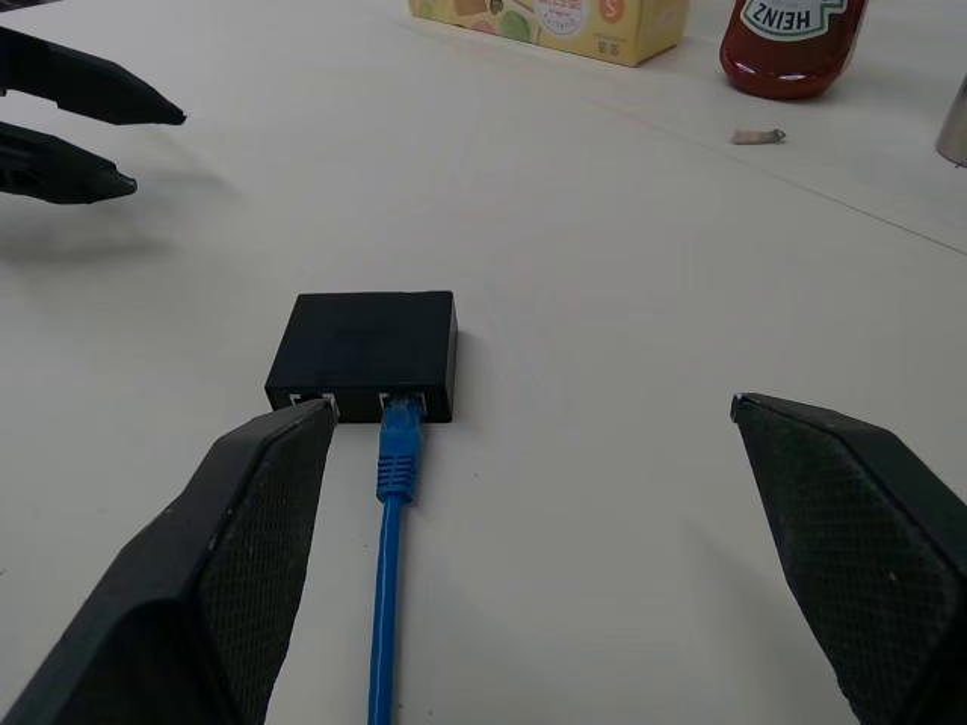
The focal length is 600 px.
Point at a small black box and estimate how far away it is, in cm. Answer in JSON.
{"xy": [360, 348], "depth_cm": 18.3}
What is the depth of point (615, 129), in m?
0.330
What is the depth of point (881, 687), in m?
0.065
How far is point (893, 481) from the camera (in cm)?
6.7
